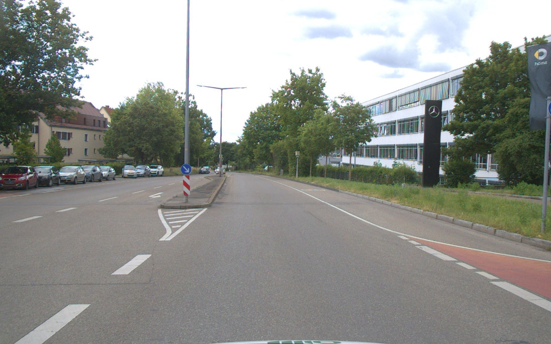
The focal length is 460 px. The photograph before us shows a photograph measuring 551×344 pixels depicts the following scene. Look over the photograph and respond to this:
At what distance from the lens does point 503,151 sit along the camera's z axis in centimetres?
2790

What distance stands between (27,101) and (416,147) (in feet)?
166

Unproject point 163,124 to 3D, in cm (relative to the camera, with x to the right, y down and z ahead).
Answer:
(-1868, -679, 7407)

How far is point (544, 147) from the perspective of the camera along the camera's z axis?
26471 millimetres

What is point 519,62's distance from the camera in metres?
30.0

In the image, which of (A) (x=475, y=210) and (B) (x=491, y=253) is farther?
(A) (x=475, y=210)

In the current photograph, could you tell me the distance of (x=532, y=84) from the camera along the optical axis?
23422 millimetres

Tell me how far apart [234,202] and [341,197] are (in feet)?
18.4

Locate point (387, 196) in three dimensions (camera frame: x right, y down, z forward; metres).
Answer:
(4.74, 1.16, 20.41)

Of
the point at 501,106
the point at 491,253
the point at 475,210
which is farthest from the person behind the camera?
the point at 501,106

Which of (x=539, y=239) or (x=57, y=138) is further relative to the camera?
(x=57, y=138)

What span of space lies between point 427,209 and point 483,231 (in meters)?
3.88

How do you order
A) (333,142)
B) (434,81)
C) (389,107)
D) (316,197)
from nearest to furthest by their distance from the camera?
1. (316,197)
2. (333,142)
3. (434,81)
4. (389,107)

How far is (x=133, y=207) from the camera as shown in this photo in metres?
17.7

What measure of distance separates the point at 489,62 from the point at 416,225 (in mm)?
24472

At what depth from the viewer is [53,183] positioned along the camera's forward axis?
34.4 metres

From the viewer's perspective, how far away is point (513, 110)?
27956mm

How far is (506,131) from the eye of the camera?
92.2 feet

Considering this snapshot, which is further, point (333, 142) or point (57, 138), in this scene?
point (57, 138)

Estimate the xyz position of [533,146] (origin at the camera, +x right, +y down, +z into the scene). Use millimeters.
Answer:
(14578, -1262, 26644)

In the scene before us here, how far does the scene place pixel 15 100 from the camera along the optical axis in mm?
31032

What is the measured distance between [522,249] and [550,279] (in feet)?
8.47

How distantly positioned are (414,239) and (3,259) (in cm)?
805
